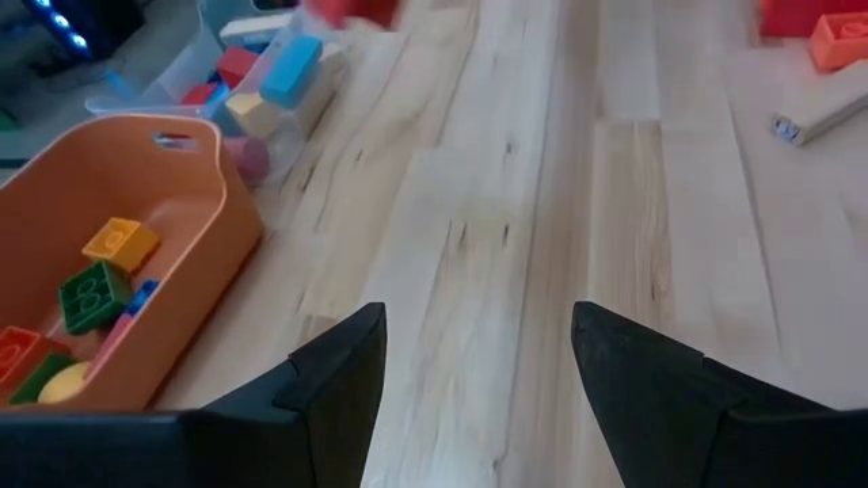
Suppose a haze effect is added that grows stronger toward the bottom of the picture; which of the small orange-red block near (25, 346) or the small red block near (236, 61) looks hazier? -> the small orange-red block
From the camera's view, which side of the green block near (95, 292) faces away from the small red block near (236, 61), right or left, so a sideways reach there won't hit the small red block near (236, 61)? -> left
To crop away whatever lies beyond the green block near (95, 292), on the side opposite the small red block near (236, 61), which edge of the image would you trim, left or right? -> left
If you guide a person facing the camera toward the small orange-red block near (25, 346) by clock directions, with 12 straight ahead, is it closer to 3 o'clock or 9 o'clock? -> 3 o'clock
